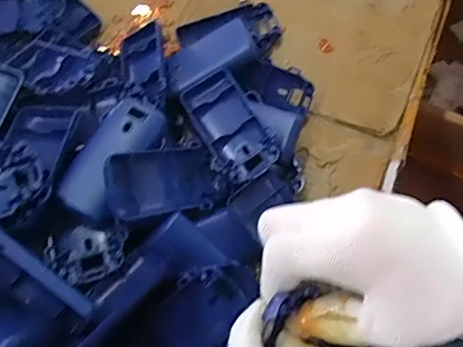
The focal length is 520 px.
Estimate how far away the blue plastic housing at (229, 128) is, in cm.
41.6
